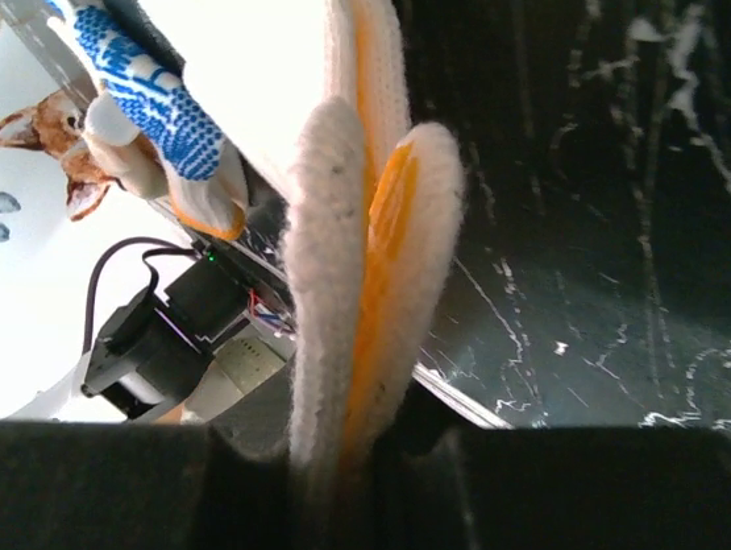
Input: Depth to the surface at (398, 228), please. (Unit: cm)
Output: 7.6 centimeters
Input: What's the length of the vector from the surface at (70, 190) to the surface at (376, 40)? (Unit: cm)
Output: 67.6 centimeters
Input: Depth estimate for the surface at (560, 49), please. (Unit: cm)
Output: 8.0 centimeters
